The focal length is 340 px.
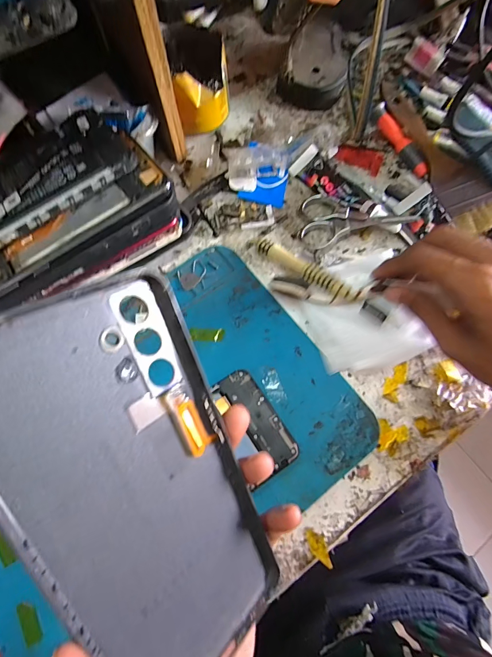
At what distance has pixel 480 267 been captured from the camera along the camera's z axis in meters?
0.183

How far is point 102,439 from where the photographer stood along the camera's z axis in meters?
0.116

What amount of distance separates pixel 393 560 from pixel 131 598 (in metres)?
0.405

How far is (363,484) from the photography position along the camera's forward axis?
225 mm

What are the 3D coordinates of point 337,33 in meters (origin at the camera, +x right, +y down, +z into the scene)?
(0.091, -0.292, 0.336)

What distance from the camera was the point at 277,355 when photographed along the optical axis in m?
0.255

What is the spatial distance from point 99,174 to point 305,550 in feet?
0.880

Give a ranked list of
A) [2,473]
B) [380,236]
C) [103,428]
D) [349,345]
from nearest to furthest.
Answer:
[2,473] < [103,428] < [349,345] < [380,236]

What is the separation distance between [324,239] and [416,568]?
409 mm

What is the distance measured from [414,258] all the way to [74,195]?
0.707 ft

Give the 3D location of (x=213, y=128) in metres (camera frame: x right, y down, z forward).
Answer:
(-0.029, -0.185, 0.315)

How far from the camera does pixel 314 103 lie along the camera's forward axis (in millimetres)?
330

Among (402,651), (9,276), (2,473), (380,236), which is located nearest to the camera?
(2,473)

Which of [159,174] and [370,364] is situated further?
[370,364]

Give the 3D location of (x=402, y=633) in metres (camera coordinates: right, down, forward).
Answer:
(0.157, 0.305, 0.336)

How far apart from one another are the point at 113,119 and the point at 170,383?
0.743 feet

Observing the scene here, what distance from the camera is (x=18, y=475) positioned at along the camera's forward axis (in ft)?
0.325

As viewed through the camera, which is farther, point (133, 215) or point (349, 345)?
point (349, 345)

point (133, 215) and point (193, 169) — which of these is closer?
point (133, 215)

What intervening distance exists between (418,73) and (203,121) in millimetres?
236

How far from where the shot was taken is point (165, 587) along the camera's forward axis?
0.426ft

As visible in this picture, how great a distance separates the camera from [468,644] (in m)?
0.335

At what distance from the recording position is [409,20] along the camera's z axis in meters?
0.369
